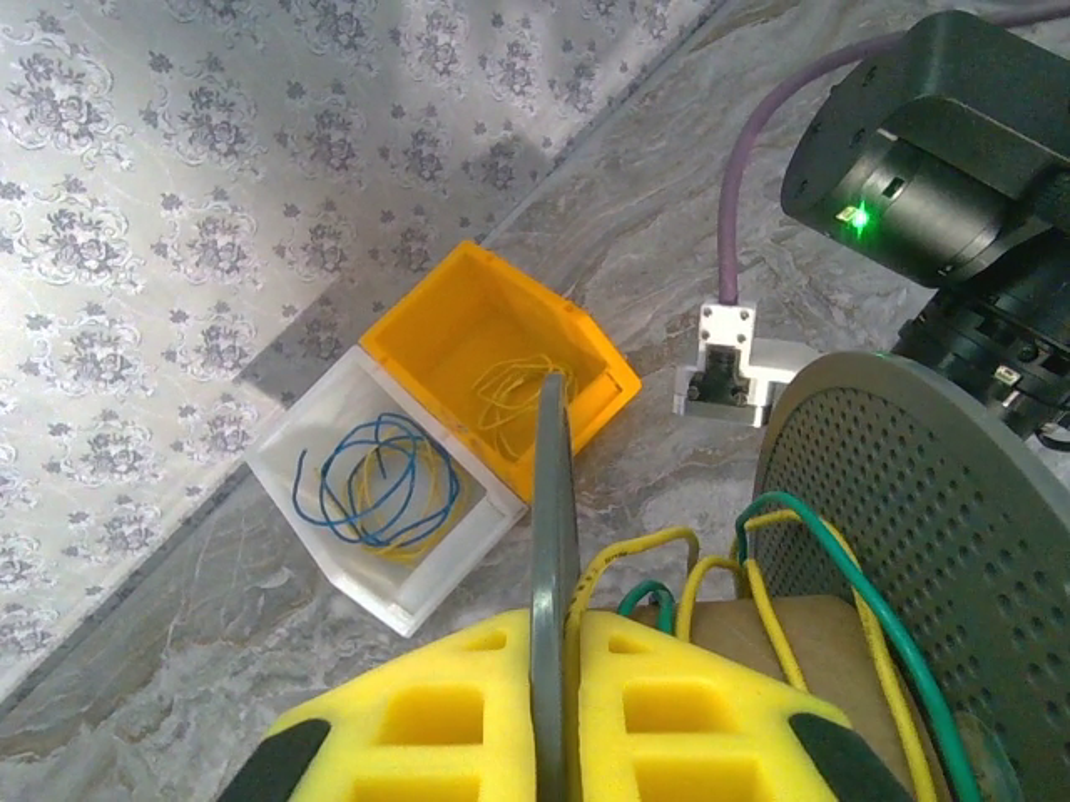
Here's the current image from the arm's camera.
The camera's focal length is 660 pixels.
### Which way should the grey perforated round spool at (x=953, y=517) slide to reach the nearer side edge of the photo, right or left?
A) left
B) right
B

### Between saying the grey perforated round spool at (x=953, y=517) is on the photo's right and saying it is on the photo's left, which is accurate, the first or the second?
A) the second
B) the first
B

